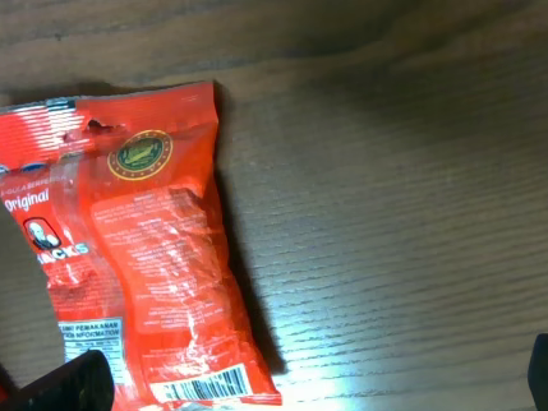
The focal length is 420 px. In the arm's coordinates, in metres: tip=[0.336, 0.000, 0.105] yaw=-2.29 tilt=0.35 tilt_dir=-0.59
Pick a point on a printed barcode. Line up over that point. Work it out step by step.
Printed barcode: pixel (221, 384)
Spot straight below the gripper: (321, 276)
Offset right in the picture ≈ -0.046 m
Offset up in the picture ≈ -0.047 m
Picture right, in the arm's axes = (cos(yaw), sin(yaw)) = (cos(-2.29), sin(-2.29)) = (-0.659, -0.752)
Picture up, in the arm's axes = (-sin(yaw), cos(yaw)) = (0.752, -0.659)
Move = offset right × picture right + offset up × picture up = -0.046 × (-0.659, -0.752) + (-0.047) × (0.752, -0.659) = (-0.005, 0.066) m
Goal = tip + move = (0.336, 0.000) + (-0.005, 0.066) = (0.331, 0.066) m
Distance to move = √((-0.005)² + 0.066²) = 0.066 m
Lined up to begin with (within 0.02 m)? 0.066 ≥ 0.02, so no
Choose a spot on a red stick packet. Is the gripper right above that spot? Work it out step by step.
Red stick packet: pixel (97, 161)
Spot straight below the gripper: (321, 276)
Offset right in the picture ≈ -0.099 m
Offset up in the picture ≈ 0.055 m
Picture right, in the arm's axes = (cos(yaw), sin(yaw)) = (cos(-2.29), sin(-2.29)) = (-0.659, -0.752)
Picture up, in the arm's axes = (-sin(yaw), cos(yaw)) = (0.752, -0.659)
Move = offset right × picture right + offset up × picture up = -0.099 × (-0.659, -0.752) + 0.055 × (0.752, -0.659) = (0.107, 0.038) m
Goal = tip + move = (0.336, 0.000) + (0.107, 0.038) = (0.443, 0.038) m
Distance to move = √(0.107² + 0.038²) = 0.114 m
Lined up (within 0.02 m)? 0.114 ≥ 0.02, so no
